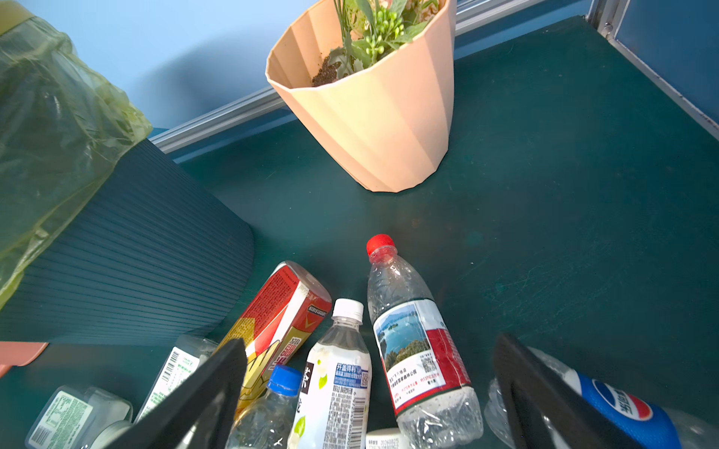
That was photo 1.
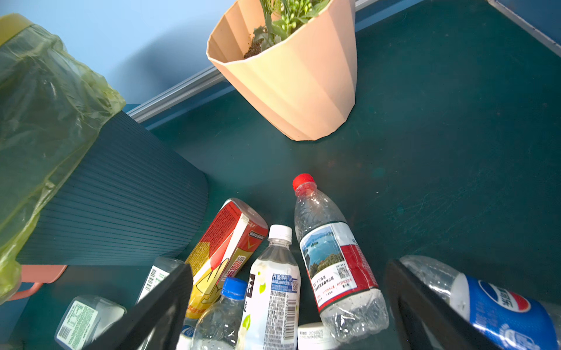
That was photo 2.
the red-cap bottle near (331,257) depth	19 cm
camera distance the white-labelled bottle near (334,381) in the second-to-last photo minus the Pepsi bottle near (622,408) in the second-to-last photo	6 cm
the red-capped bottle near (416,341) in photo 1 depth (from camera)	19 cm
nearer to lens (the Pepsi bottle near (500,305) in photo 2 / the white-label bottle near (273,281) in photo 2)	the Pepsi bottle
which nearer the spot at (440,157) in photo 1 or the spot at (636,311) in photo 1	the spot at (636,311) in photo 1
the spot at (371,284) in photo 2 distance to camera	17 cm
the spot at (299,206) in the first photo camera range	41 cm
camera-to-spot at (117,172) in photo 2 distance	25 cm
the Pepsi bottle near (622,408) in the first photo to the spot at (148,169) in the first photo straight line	41 cm
